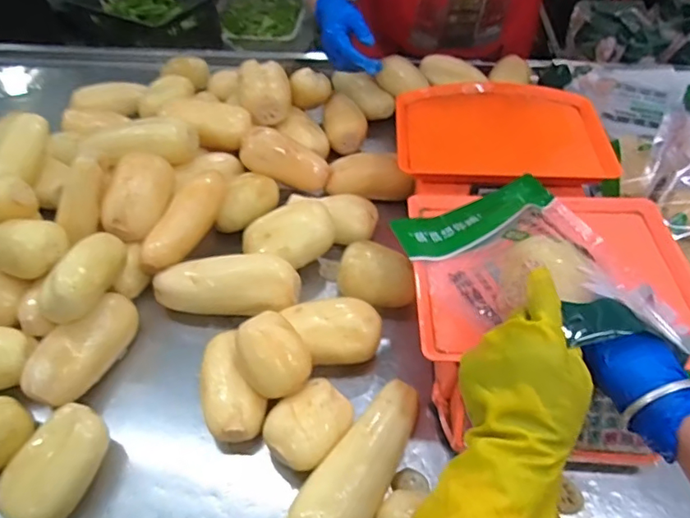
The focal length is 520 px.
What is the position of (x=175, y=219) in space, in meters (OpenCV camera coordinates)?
(-0.220, -0.052, 0.662)

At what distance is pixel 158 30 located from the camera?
1.639 metres

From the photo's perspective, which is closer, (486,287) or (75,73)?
(486,287)

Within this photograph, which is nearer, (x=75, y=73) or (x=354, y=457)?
(x=354, y=457)

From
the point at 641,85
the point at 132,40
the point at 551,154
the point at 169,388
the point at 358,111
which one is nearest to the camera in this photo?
the point at 169,388

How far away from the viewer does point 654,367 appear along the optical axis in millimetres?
402

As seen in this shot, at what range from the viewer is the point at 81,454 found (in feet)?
1.692

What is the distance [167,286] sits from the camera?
645mm

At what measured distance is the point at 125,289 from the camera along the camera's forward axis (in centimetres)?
67.2

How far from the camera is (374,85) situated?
89.8 centimetres

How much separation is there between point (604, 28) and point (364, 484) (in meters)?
1.021

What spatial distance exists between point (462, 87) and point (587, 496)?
55.9 centimetres

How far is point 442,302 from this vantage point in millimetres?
566

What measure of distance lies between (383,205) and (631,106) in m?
0.481

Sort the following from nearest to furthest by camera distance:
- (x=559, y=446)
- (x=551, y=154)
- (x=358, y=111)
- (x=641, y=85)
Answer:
(x=559, y=446), (x=551, y=154), (x=358, y=111), (x=641, y=85)

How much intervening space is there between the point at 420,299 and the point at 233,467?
10.76 inches

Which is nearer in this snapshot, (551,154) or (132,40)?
(551,154)

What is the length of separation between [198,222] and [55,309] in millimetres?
203

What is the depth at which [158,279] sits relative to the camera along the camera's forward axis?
649 millimetres

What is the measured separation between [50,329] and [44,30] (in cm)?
214.3

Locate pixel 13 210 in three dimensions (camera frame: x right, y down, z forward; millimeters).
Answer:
(-420, -61, 636)

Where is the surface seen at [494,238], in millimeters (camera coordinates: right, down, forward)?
(164, -23, 586)

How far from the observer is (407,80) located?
889mm
